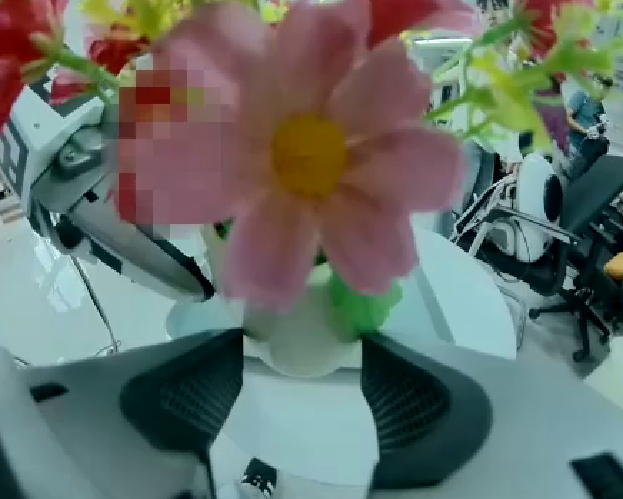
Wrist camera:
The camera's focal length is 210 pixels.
From the viewpoint of this photo, pixel (x=459, y=288) is 31 centimeters away.
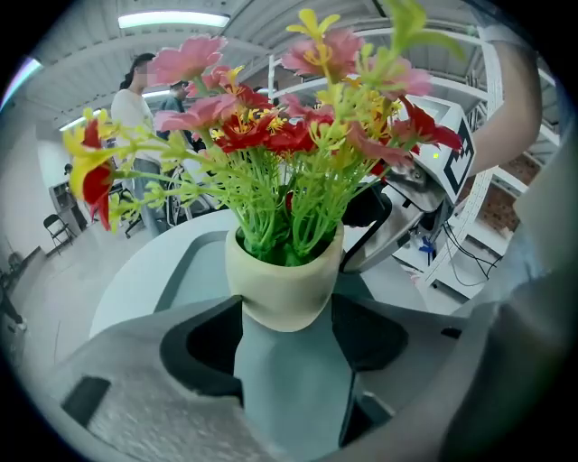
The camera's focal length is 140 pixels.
From the viewpoint of this photo, pixel (x=222, y=213) is 31 centimeters away.
